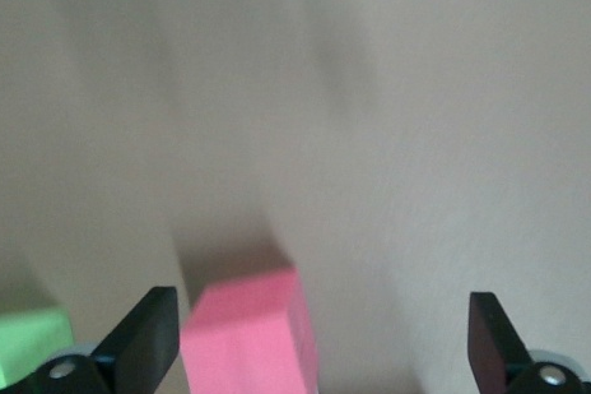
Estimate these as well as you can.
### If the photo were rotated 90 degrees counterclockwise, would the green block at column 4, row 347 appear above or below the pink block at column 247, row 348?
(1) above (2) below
(2) below

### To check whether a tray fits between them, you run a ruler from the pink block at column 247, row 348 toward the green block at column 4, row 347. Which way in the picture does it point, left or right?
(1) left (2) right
(1) left

